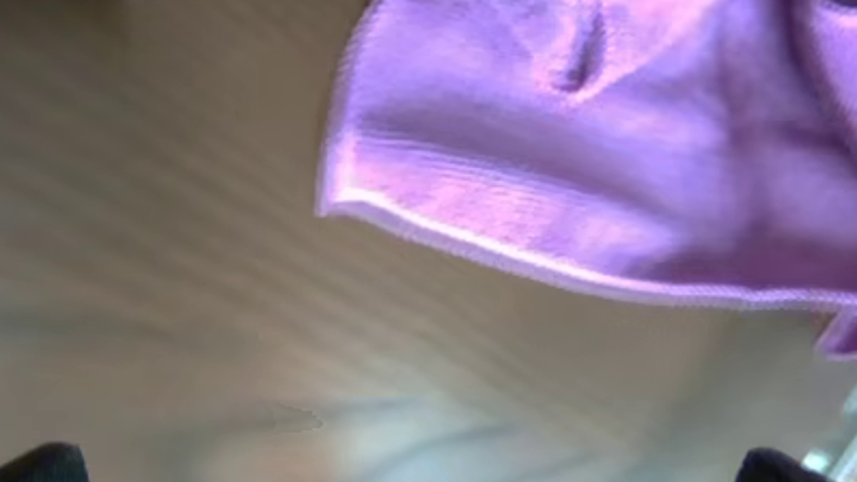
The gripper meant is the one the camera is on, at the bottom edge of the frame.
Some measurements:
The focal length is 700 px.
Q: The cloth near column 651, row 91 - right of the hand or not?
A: yep
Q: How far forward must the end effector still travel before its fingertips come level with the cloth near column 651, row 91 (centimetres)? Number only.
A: 17.4
